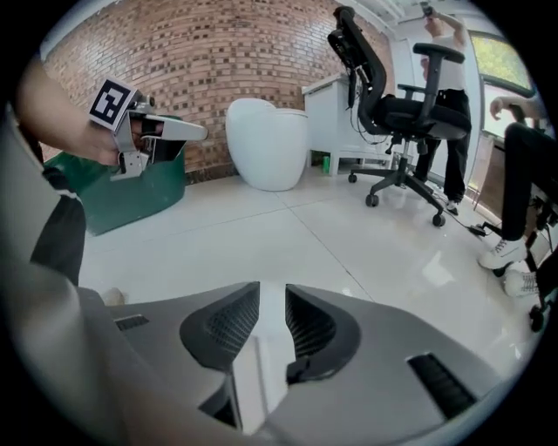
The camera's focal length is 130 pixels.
Prompt: Camera-to-point (240, 190) range? Reply in plain English.
Response: The distance from the camera to point (240, 190) comes out to 0.832 metres.

Prompt: Camera-to-point (247, 221) range? Reply in plain English.
Response: The distance from the camera to point (247, 221) comes out to 0.512 metres.

Prompt: Camera-to-point (255, 263) range? Reply in plain English.
Response: The distance from the camera to point (255, 263) comes out to 0.338 metres.

Prompt: Camera-to-point (255, 235) range? Reply in plain English.
Response: The distance from the camera to point (255, 235) comes out to 0.437 metres.

Prompt: Camera-to-point (269, 119) range? Reply in plain English.
Response: The distance from the camera to point (269, 119) comes out to 0.526 metres.

Prompt: Camera-to-point (204, 240) range? Reply in plain English.
Response: The distance from the camera to point (204, 240) comes out to 0.423 metres.

Prompt: What distance is point (391, 194) from the camera at? Reply in plain English.
Response: The image puts point (391, 194) at a depth of 0.710 metres.

Prompt: What distance separates point (247, 221) from point (391, 194)? Reply in plain English.
Response: Point (247, 221) and point (391, 194) are 0.927 metres apart.

